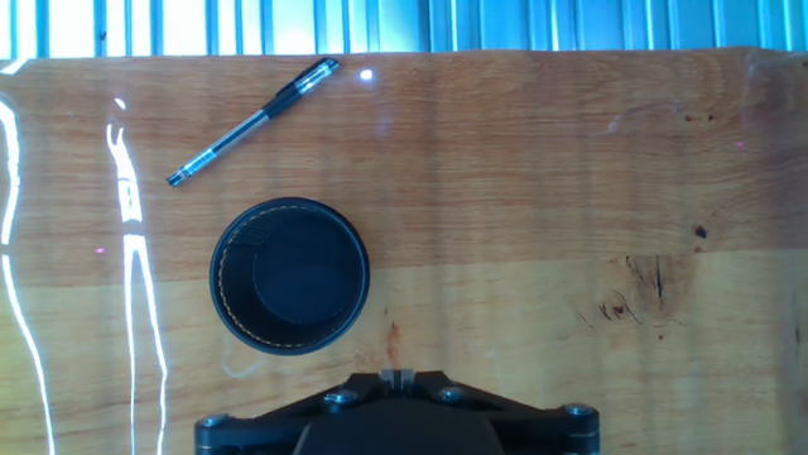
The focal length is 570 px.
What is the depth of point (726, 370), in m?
0.441
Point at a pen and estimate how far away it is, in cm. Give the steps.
Pixel: (318, 71)
Endpoints: (172, 185), (333, 59)
Size in the image = sqrt((333 - 172)^2 + (185 - 59)^2) = 204 px
Real size ≈ 14.7 cm
Distance = focal length * real size / size in the image = 570 * 14.7 / 204 = 41.1 cm
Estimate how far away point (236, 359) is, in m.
0.410
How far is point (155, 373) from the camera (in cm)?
40.5
